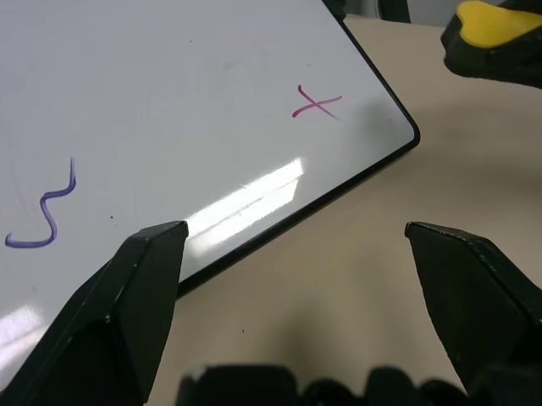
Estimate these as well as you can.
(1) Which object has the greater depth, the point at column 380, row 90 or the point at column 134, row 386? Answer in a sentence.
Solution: The point at column 380, row 90 is the farther one.
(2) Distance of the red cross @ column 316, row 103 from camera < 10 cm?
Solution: nope
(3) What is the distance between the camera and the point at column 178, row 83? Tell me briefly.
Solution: Roughly 18.3 cm.
